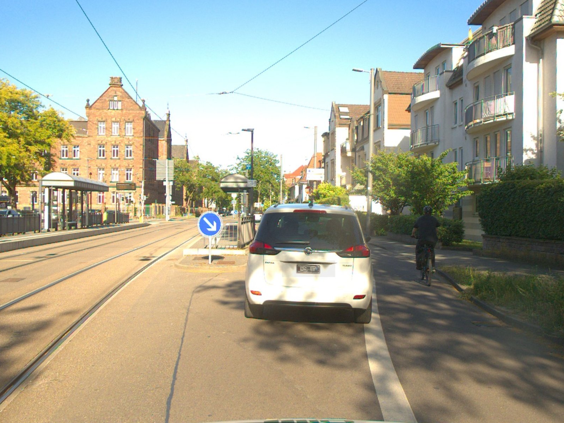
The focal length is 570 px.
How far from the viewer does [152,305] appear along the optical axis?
9.23m

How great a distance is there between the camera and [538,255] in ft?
51.9

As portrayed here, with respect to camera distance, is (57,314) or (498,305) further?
(498,305)

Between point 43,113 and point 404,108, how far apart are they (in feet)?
114

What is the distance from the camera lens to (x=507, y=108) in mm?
25896

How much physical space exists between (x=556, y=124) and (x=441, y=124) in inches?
450

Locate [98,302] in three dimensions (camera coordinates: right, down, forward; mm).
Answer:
(-3010, 1427, 9353)

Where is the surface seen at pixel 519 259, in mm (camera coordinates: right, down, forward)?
(6980, 1343, 16774)

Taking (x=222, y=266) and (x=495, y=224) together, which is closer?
(x=222, y=266)

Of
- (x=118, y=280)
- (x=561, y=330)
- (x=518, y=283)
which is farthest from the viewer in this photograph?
(x=118, y=280)

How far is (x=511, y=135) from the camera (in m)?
26.0

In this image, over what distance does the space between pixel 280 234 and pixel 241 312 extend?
1.62 metres

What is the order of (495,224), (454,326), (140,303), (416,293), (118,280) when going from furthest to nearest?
(495,224) > (118,280) > (416,293) > (140,303) > (454,326)

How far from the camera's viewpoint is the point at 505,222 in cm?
1762

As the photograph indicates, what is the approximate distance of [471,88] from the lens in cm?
3050

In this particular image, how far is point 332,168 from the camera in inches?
2765

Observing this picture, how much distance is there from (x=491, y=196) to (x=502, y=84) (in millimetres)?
10549

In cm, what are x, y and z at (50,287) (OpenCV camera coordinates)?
(-462, 144, 1135)

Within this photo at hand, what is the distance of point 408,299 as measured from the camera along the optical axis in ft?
34.1

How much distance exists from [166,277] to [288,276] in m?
6.06

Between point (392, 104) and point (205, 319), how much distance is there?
146 feet

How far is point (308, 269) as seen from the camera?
7594mm

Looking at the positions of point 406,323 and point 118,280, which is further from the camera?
point 118,280
